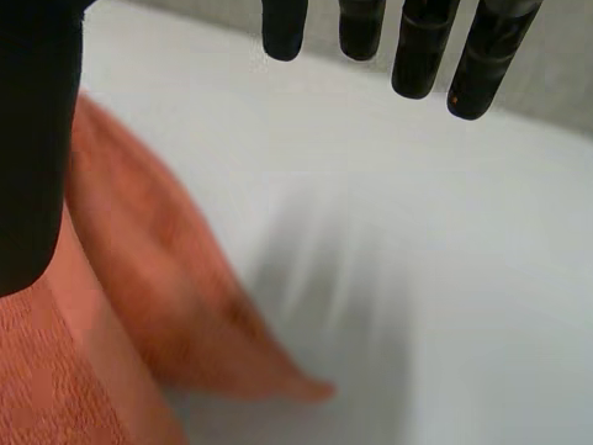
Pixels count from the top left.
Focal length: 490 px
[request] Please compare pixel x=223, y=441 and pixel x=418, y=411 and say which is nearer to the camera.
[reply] Pixel x=223, y=441
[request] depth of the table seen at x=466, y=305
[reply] Roughly 303 mm
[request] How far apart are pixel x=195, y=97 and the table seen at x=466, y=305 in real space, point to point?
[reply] Roughly 306 mm
